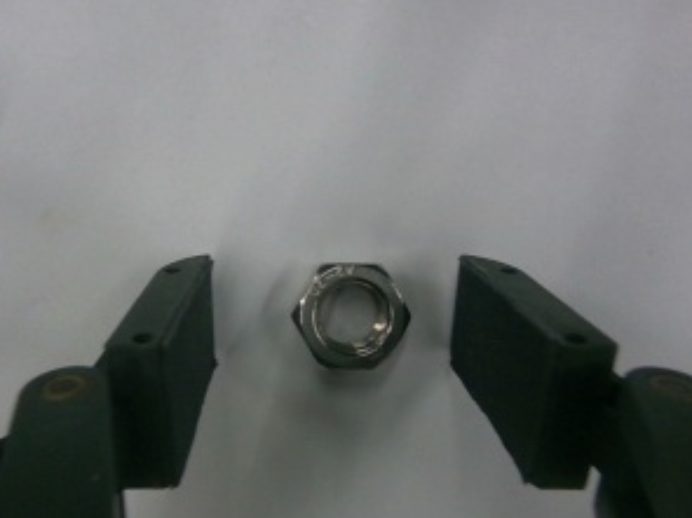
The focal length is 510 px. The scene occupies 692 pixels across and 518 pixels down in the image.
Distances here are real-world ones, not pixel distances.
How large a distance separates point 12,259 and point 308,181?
6.6 centimetres

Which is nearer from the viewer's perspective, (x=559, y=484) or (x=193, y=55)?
(x=559, y=484)

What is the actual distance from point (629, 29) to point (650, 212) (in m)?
0.041

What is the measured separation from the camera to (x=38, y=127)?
0.104 meters

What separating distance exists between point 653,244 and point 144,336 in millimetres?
109

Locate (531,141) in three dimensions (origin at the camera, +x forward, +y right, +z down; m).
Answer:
(0.116, 0.040, -0.026)

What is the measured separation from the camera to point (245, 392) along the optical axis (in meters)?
0.108

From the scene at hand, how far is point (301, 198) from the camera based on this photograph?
11.1 cm

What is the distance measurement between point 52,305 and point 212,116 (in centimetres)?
5.4

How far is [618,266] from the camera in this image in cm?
11.8

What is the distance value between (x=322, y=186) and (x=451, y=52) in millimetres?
41

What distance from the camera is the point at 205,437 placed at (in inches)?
4.22

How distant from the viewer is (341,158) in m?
0.112

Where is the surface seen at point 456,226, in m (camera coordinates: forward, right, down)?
(0.114, 0.024, -0.007)

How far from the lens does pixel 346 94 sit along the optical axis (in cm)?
11.2

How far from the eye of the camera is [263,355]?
0.109 metres

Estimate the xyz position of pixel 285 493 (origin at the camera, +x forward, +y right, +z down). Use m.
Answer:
(0.109, -0.013, 0.051)

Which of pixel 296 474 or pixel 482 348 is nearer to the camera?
pixel 482 348

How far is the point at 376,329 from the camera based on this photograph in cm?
10.6
